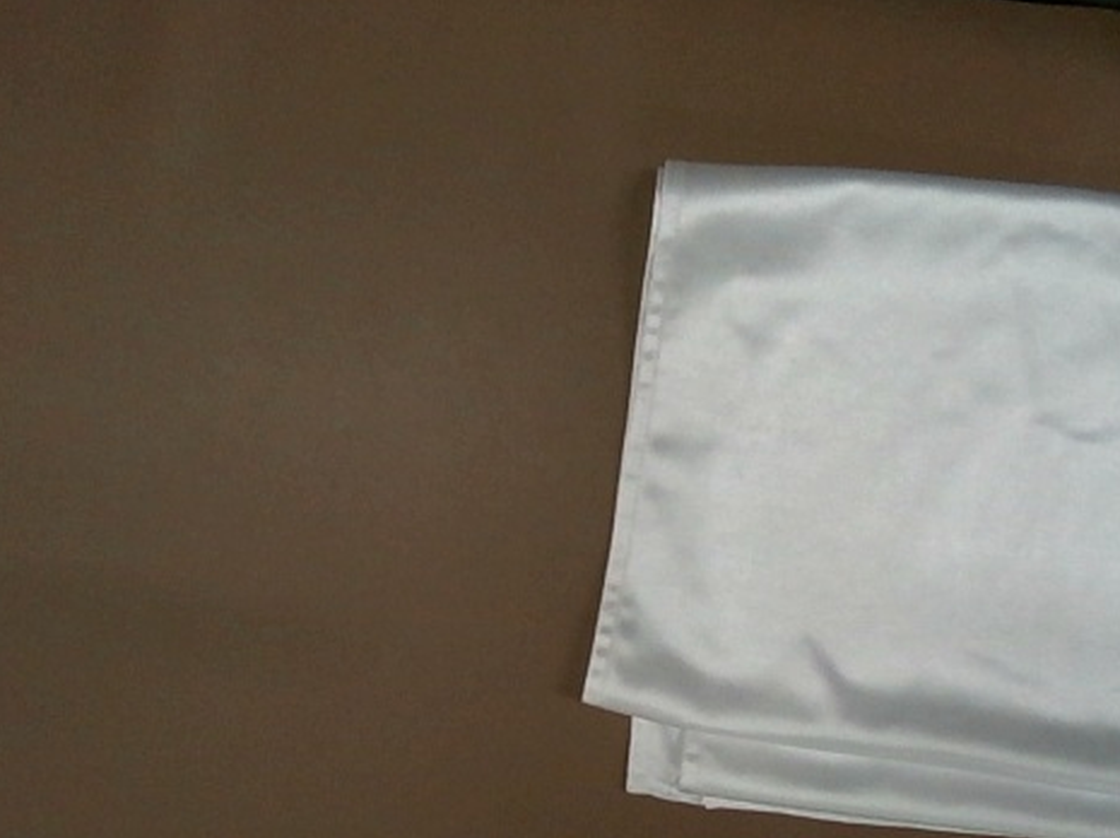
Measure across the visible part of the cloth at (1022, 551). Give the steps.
Physical size ~ 35.7 cm
Edges: (994, 831), (1059, 191)
Size in pixels = sqrt((1059 - 994)**2 + (831 - 191)**2) = 643 px
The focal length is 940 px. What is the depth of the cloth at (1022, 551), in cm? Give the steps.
Distance from the camera = focal length * physical size / size in pixels = 940 * 35.7 / 643 = 52.2 cm
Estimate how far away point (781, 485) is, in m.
0.528
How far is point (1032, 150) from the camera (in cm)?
51.7
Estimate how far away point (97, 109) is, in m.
0.543
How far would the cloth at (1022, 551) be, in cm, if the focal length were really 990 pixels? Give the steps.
Distance from the camera = focal length * physical size / size in pixels = 990 * 35.7 / 643 = 55.0 cm
